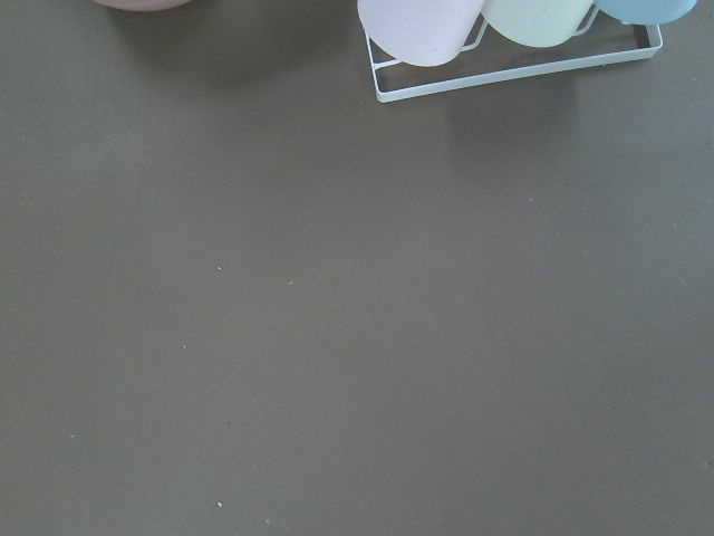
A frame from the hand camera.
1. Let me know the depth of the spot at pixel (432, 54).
It's about 12.6in away.
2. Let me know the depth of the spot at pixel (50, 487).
It's about 15.3in away.
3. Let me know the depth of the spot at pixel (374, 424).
It's about 15.1in away.
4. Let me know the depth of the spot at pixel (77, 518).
It's about 15.1in away.
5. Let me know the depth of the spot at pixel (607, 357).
It's about 15.1in away.
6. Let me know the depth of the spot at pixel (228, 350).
It's about 15.6in away.
